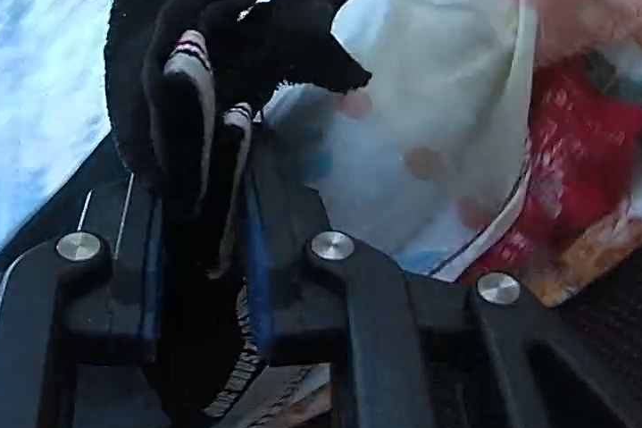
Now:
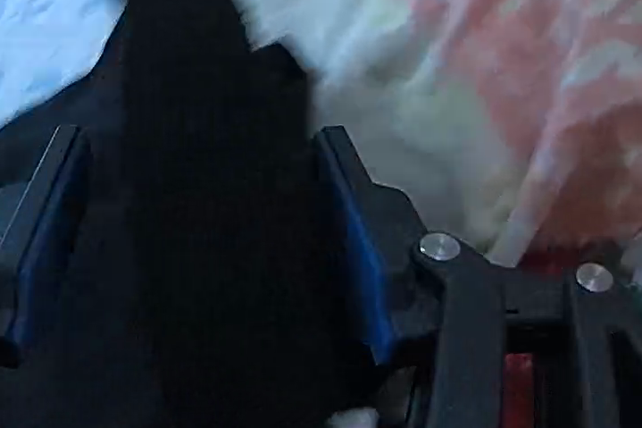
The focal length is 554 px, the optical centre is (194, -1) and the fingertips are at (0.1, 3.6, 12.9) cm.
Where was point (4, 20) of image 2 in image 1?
[88, 89]
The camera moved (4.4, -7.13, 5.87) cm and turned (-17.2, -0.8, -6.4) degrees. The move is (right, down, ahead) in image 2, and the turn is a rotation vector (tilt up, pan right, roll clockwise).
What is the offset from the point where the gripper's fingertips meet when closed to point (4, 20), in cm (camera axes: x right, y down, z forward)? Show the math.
Same point in image 1: (88, 89)
Lens distortion: small
Corrected for the turn = (88, 89) rotated by (17.2, 0.8, 6.4) degrees = (96, -90)
Parallax in y = -90 − 20 = -110 px
Pixels from centre = -90 − (-1) = -89 px
Depth = (focal length × move down − pixels from centre × move ahead) ÷ parallax = (554 × (-7.13) − (-89) × 5.87) ÷ (-110) = (-3950.02 − (-522.43)) ÷ (-110) = -3427.59 ÷ (-110) = 31.2 cm
Right of the camera ≈ -11.2 cm
Down from the camera ≈ 1.2 cm
Offset = (right, down, depth) − fingertips = (-11.2, 1.2, 31.2) − (0.1, 3.6, 12.9) = (-11.3, -2.4, 18.3) cm
Is that point where the fingertips would close? no
